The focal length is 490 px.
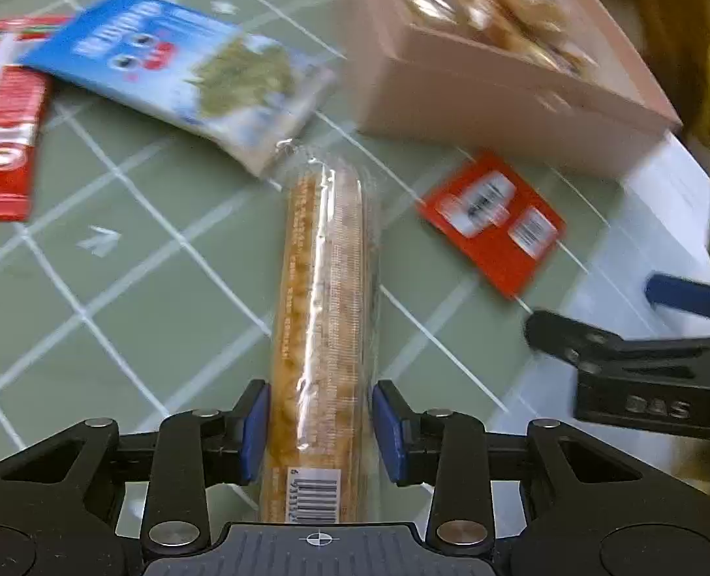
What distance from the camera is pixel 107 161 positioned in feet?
0.63

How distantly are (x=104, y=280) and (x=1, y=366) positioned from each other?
5.3cm

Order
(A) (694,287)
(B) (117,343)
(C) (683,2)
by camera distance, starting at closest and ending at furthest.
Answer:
(B) (117,343) < (A) (694,287) < (C) (683,2)

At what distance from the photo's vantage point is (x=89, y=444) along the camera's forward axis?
0.08 meters

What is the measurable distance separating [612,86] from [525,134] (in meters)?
0.12

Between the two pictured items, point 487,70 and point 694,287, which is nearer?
point 487,70

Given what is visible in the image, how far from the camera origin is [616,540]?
0.06m

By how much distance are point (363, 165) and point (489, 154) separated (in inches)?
3.00

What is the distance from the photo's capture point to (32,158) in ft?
0.58

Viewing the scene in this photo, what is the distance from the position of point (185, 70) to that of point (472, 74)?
0.13 metres

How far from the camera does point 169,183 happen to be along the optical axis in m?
0.20

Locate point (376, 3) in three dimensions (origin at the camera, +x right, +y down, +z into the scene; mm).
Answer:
(13, -142, 215)

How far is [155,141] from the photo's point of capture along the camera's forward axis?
0.20m

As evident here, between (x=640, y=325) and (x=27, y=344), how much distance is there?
30.2cm

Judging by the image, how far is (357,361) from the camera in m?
0.14

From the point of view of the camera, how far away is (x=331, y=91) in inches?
9.74

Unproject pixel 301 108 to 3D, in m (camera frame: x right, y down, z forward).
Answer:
(-0.025, -0.086, 0.223)

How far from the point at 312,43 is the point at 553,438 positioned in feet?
0.83

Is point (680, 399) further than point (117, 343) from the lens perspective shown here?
No

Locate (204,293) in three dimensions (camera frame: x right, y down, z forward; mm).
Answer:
(-57, 2, 180)

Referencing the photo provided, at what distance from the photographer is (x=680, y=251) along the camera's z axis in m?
0.29

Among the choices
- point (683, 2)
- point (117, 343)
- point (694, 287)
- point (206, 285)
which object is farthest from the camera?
point (683, 2)
